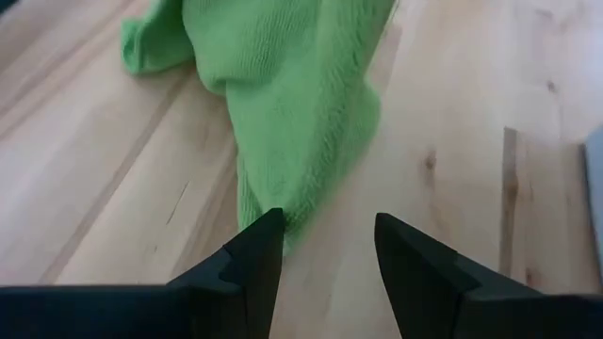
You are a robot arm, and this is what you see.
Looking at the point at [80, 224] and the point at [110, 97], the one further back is the point at [110, 97].
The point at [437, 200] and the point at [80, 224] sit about twenty-one centimetres from each other.
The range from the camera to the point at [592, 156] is twenty-one centimetres.
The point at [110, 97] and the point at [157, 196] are eight centimetres apart.
